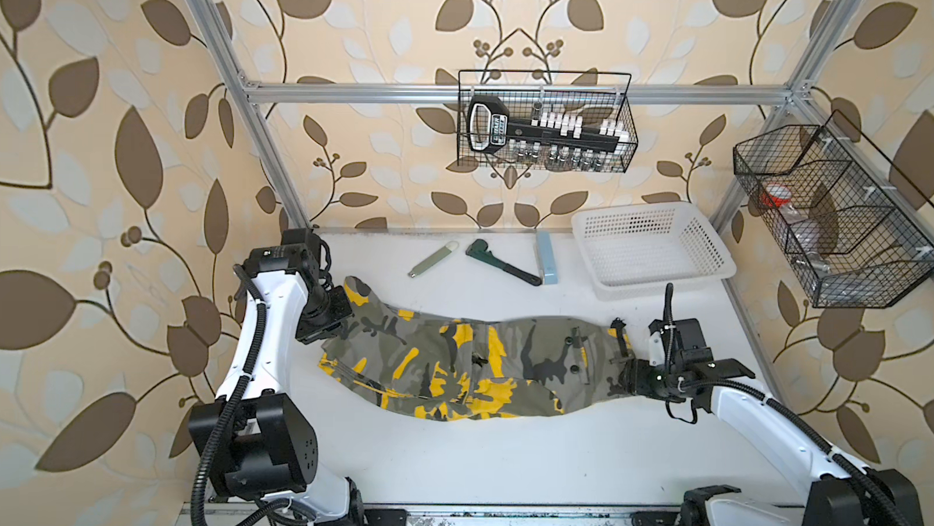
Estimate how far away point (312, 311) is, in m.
0.668
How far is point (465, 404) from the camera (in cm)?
87.1
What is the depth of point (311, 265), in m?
0.602
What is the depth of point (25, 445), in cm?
51.8
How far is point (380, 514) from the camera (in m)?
0.774
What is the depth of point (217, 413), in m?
0.424
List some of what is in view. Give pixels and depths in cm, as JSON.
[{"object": "pale green utility knife", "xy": [440, 253], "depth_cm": 117.0}]
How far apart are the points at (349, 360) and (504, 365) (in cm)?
33.1
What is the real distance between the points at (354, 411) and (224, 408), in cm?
44.5
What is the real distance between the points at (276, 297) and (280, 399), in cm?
14.5
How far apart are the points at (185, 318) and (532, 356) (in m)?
0.681
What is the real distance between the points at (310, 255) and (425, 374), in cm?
42.0
